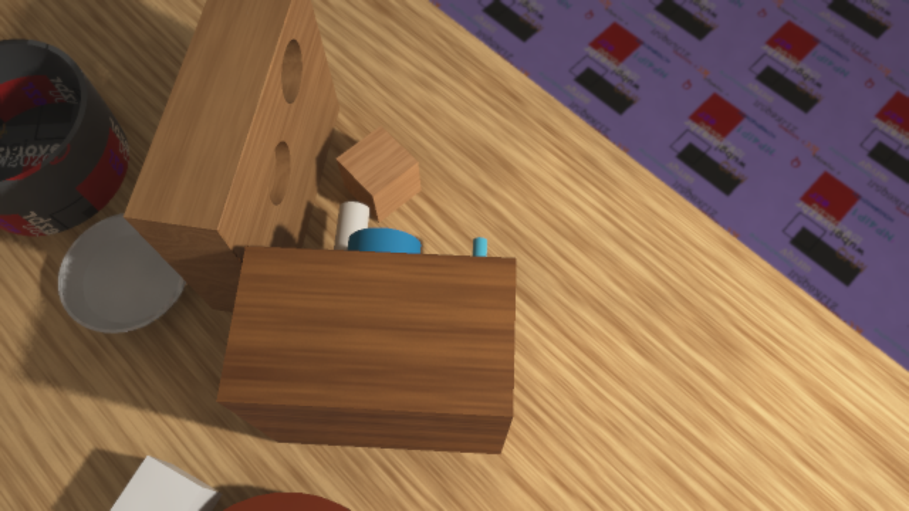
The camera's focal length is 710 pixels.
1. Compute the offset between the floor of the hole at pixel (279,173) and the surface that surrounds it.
0.3 inches
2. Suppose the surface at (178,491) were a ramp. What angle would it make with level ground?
0°
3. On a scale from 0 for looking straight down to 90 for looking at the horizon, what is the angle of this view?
24°
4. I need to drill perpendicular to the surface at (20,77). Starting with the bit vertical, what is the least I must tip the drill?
89°
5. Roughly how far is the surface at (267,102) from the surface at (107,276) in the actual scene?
5.3 inches
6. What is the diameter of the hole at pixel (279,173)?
1.1 inches
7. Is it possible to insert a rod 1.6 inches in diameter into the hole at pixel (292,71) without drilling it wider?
no
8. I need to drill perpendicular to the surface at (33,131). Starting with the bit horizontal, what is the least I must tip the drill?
90°
